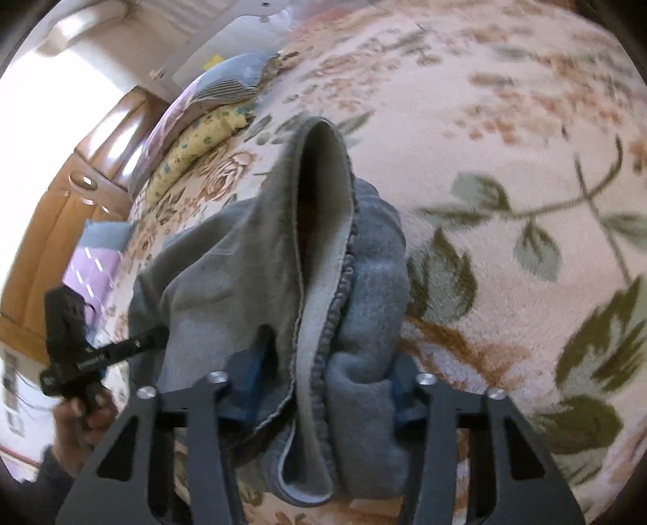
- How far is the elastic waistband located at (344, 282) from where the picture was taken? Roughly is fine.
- roughly 9 cm
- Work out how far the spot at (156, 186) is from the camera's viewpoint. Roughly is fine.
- roughly 62 cm
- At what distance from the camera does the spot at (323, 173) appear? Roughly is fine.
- roughly 11 cm
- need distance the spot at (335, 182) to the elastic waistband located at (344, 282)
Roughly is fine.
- roughly 5 cm
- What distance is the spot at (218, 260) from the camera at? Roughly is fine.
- roughly 16 cm
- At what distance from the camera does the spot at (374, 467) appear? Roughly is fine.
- roughly 6 cm
